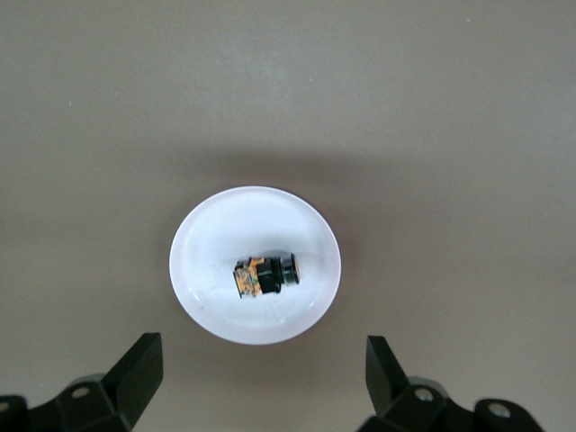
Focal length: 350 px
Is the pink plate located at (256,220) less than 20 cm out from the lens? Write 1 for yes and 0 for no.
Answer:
0
